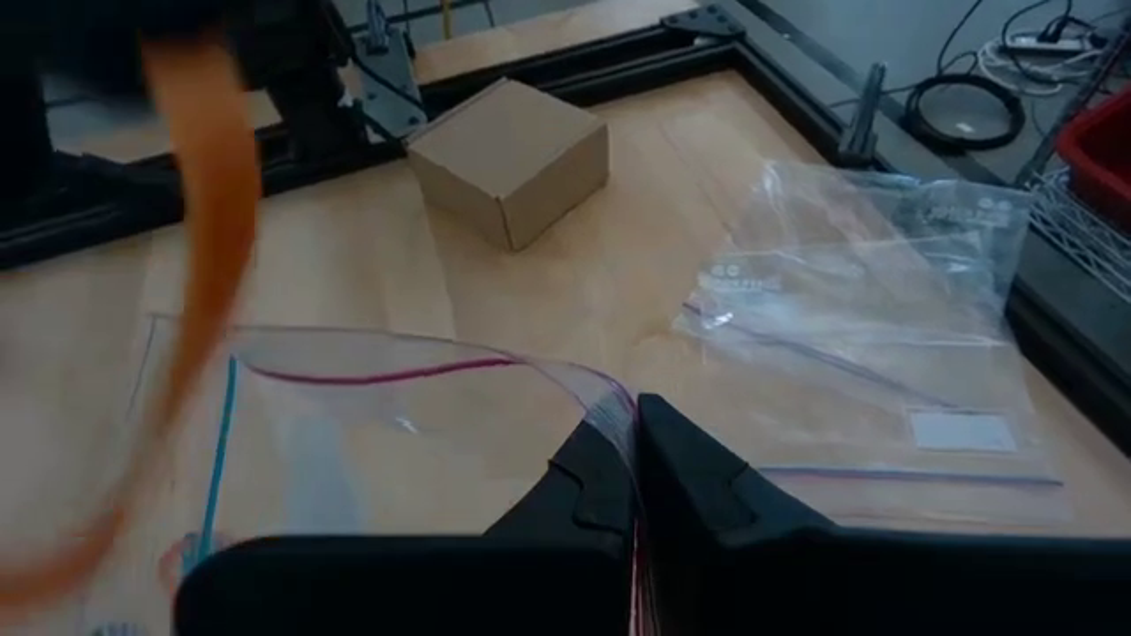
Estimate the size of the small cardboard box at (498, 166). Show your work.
True span ≈ 12.1 cm
Opposite edges: (444, 209), (575, 106)
Span in pixels = √((575 - 444)² + (209 - 106)²) = 167 px
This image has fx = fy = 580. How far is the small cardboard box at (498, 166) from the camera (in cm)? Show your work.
Distance from the camera = focal length × true span / span in pixels = 580 × 12.1 / 167 = 42.0 cm
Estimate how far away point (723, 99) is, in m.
0.497
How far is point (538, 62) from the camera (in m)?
0.529
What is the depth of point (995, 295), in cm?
32.7
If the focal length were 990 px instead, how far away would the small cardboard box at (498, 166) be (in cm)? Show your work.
Distance from the camera = focal length × true span / span in pixels = 990 × 12.1 / 167 = 71.7 cm
